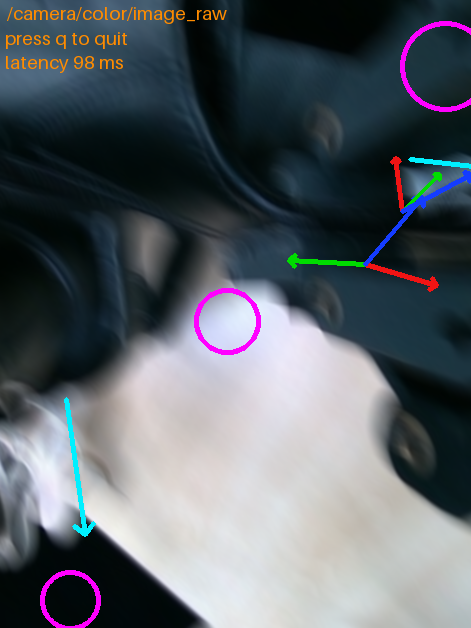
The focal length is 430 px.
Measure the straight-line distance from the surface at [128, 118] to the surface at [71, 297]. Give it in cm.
15.3
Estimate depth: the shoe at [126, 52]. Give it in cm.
7.1
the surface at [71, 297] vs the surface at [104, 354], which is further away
surface at [104, 354]
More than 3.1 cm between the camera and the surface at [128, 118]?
yes
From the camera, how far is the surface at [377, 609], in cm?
37.4
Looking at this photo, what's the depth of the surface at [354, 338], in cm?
6.7
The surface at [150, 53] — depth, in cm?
6.9
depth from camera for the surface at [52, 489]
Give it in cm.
40.7
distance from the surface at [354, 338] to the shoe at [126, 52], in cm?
6.2
